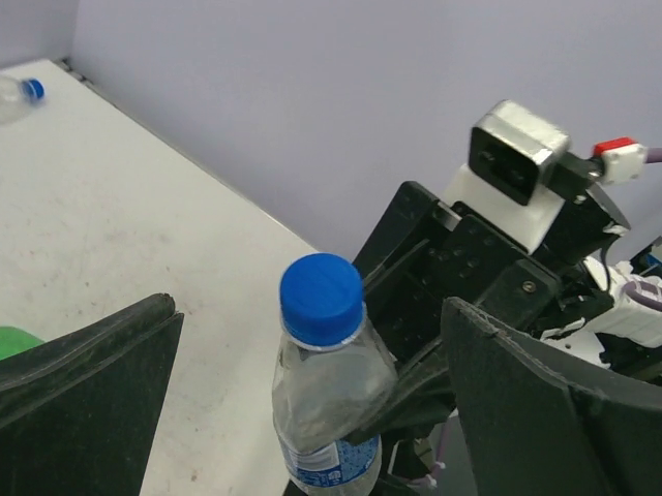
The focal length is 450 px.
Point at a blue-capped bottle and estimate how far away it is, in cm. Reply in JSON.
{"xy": [335, 377], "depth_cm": 17.9}
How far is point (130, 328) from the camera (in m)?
0.113
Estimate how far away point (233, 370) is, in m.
0.576
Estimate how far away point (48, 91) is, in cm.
72.2
